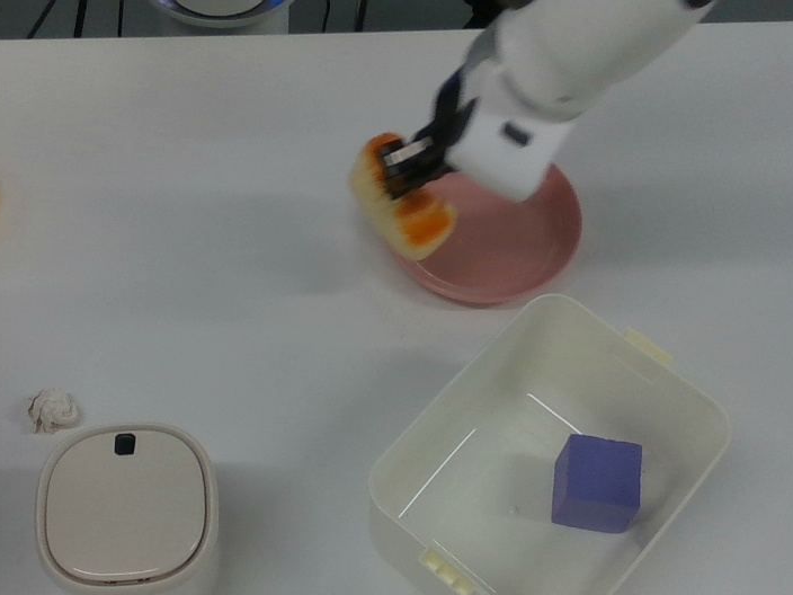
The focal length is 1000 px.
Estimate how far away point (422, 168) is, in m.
0.819
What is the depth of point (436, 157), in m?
0.786
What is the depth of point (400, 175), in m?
0.784
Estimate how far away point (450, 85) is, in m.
0.740
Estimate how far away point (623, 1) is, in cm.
56.7
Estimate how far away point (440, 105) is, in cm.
74.6
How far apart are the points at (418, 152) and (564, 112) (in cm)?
13.8
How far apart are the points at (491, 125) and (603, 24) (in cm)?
10.4
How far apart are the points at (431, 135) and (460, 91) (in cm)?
4.9
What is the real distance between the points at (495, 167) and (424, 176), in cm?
15.4
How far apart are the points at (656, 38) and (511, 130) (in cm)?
11.3
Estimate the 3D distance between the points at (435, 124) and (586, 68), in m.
0.157
